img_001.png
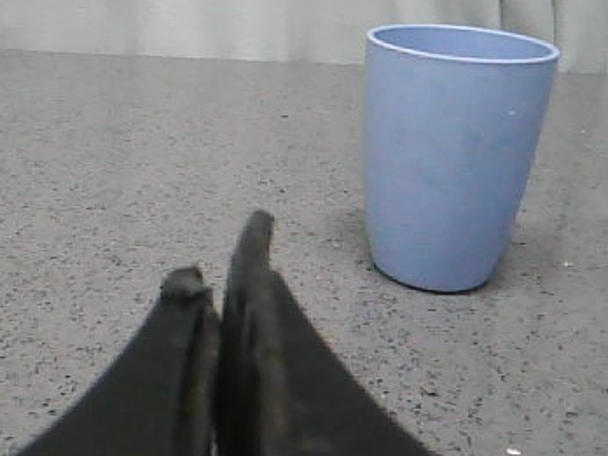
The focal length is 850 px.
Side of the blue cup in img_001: right.
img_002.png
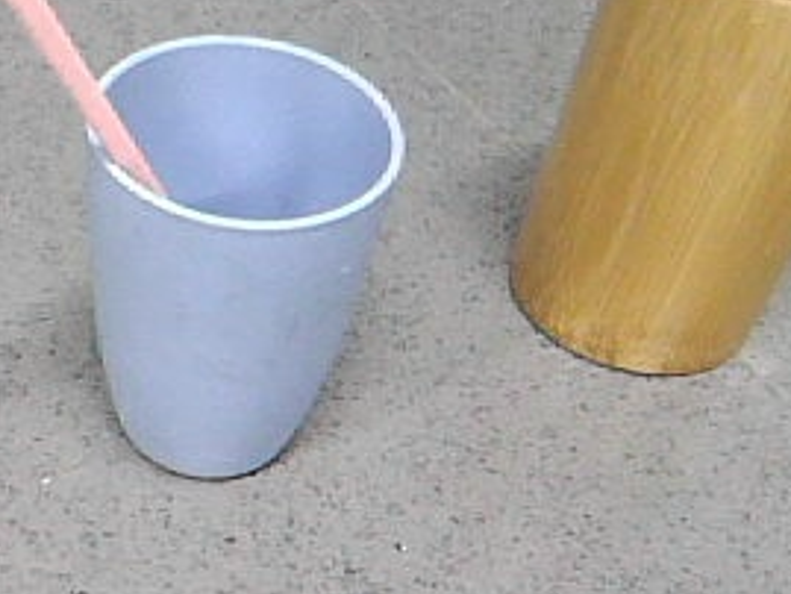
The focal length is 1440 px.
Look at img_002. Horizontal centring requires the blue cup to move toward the right.
